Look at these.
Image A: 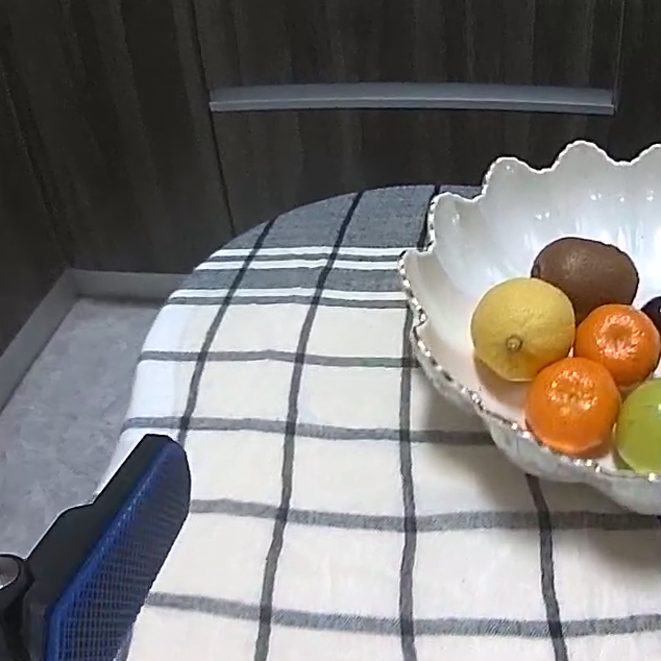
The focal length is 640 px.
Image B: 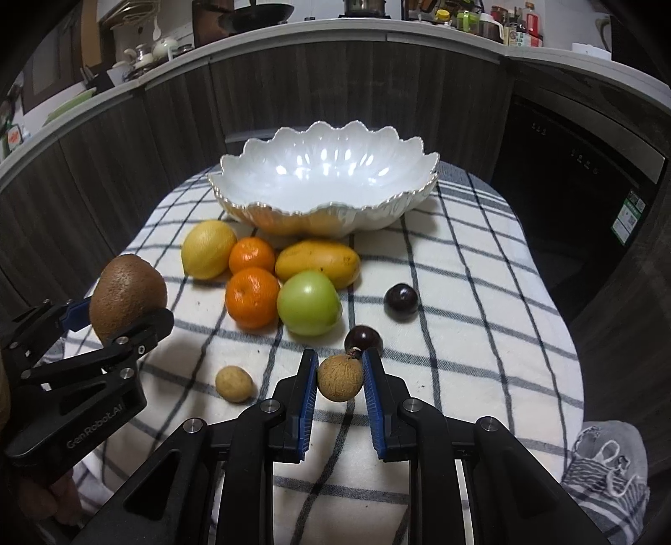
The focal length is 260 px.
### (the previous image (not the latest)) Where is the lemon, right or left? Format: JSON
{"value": "right"}

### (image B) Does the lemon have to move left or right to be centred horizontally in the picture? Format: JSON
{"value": "right"}

